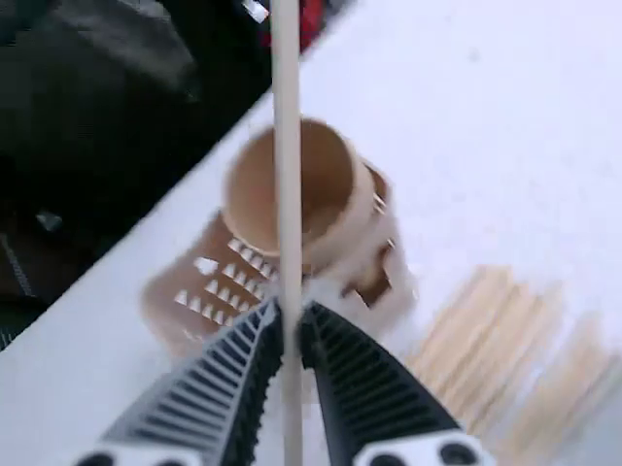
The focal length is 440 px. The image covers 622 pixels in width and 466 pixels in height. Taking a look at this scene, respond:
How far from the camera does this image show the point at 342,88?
403 mm

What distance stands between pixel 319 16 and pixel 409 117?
778 mm

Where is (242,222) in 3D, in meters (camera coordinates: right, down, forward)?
(-0.031, -0.002, 0.233)

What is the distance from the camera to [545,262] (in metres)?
0.32

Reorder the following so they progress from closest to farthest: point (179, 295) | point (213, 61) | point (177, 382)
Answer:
point (177, 382)
point (179, 295)
point (213, 61)

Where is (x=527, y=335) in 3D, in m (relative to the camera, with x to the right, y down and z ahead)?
(0.156, 0.074, 0.306)

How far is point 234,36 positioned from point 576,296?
1.759 ft

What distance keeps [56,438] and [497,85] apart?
1.602 feet

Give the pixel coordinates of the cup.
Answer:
(321, 185)

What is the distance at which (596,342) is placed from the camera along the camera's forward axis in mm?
296

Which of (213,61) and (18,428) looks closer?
(18,428)

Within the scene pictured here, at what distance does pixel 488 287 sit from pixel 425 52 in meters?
0.21

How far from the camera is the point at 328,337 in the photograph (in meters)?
0.12

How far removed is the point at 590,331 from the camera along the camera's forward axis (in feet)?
0.98

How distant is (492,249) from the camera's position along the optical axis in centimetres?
32.9

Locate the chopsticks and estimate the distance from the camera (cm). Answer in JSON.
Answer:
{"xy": [486, 331], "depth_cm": 31.2}

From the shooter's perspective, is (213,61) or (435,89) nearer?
(435,89)

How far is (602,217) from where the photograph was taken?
1.039ft

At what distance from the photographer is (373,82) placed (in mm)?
397

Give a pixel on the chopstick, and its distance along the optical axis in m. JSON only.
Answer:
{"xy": [287, 146], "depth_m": 0.116}
